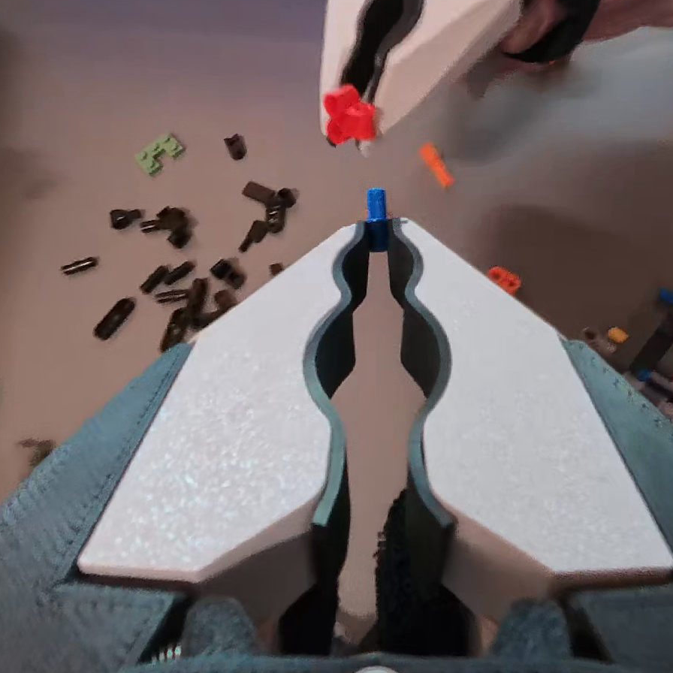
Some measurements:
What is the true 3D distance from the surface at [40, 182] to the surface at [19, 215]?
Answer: 23 mm
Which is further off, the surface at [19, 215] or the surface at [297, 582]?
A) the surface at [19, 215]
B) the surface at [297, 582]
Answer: A) the surface at [19, 215]
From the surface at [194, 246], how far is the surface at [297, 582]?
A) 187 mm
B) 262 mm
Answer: B) 262 mm
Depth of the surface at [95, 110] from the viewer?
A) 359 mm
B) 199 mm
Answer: A) 359 mm
